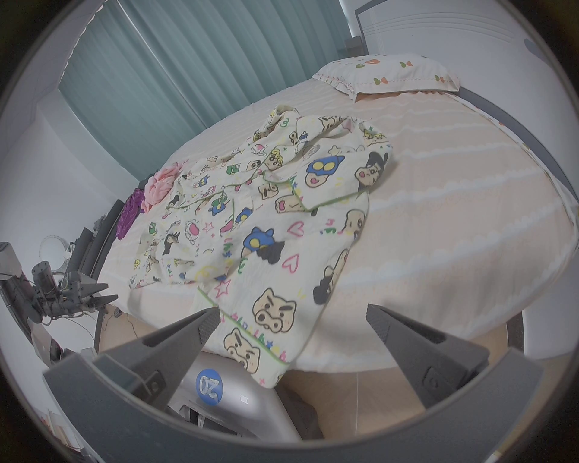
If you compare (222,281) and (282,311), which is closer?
(282,311)

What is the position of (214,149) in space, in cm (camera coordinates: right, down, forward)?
(-30.7, -34.0, 56.0)

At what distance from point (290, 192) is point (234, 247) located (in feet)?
0.334

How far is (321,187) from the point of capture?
172mm

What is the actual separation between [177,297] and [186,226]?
14.6 cm

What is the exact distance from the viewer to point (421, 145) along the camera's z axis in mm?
183

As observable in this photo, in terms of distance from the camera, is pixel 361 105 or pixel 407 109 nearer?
pixel 407 109

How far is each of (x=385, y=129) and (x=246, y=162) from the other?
0.989 ft

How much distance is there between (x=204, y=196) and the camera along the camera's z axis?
0.322m

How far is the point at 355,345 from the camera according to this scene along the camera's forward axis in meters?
0.109

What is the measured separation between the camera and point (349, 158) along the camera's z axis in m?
0.162

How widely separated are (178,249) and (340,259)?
27.9cm

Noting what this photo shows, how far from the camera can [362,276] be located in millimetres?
132

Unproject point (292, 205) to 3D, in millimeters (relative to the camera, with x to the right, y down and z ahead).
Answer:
(4, -32, 189)

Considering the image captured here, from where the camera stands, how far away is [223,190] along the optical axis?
11.58 inches

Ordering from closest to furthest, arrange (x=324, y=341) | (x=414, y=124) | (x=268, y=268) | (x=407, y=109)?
(x=324, y=341), (x=268, y=268), (x=414, y=124), (x=407, y=109)

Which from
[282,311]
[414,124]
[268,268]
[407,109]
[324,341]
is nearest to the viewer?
[324,341]

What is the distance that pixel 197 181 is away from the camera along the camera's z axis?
1.311ft

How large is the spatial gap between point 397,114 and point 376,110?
55 millimetres

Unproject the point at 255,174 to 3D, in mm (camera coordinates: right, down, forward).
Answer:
(-62, -106, 277)

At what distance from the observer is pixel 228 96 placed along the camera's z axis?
45.00 inches

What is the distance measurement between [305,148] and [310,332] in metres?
0.278

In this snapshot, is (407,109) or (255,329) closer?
(255,329)
